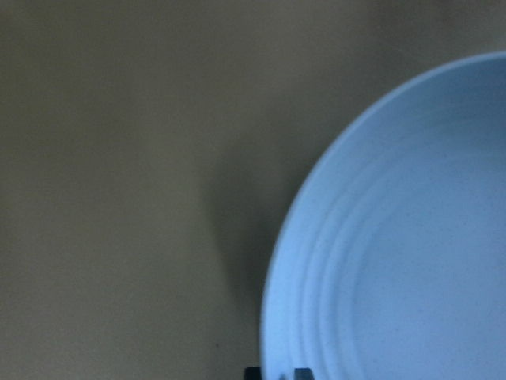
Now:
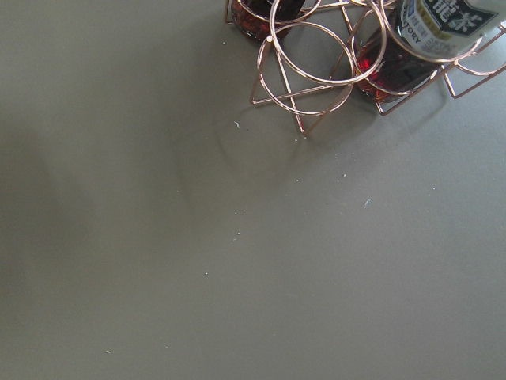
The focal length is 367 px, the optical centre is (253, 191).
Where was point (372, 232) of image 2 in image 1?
out of view
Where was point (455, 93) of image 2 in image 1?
out of view
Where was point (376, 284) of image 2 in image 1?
out of view
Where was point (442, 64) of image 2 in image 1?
out of view
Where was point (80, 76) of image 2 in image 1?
out of view
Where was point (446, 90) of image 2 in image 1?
out of view
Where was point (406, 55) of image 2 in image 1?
out of view
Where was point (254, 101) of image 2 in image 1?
out of view
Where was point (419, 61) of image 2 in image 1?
out of view
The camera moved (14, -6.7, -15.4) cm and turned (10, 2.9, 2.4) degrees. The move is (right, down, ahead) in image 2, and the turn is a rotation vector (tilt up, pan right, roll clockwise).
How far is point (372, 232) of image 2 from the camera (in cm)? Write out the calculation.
Match in image 1: out of view, so can't triangulate
Depth ≈ 36.4 cm
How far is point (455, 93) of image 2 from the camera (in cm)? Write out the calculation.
Match in image 1: out of view, so can't triangulate
Depth ≈ 40.2 cm
